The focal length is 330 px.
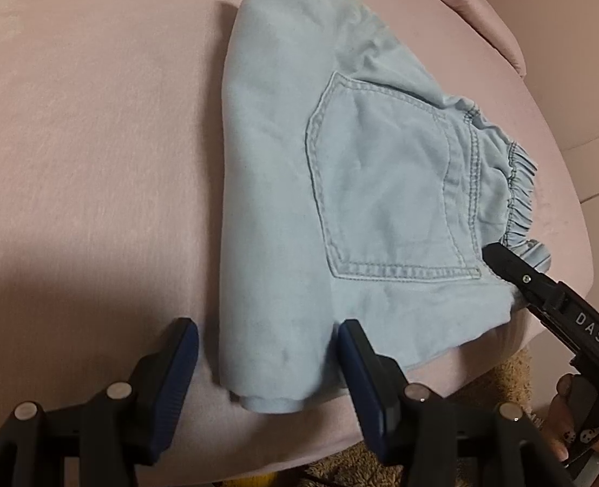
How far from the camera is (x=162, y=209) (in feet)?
0.365

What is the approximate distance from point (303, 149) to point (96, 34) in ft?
0.401

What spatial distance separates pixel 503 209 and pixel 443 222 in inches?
2.50

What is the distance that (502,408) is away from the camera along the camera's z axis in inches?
2.59

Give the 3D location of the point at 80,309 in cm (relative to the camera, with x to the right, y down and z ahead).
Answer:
(-6.8, 2.1, 8.6)

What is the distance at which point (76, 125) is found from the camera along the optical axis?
0.103 meters

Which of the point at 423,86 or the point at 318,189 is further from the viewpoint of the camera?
the point at 423,86

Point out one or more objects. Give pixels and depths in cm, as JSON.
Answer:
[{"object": "pink bed", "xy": [24, 135], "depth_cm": 9.0}]

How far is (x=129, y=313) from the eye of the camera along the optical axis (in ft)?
0.310

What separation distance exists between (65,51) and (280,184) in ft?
0.407

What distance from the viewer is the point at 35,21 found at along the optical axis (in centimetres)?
10.2

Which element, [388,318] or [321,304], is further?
[388,318]

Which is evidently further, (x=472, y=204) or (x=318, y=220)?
(x=472, y=204)

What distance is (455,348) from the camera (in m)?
0.184

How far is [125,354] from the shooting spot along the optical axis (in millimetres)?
90

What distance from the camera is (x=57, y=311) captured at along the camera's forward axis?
0.268ft

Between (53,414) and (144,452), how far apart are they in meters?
0.029

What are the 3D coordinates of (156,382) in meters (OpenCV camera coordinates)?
(-0.036, 0.036, 0.073)
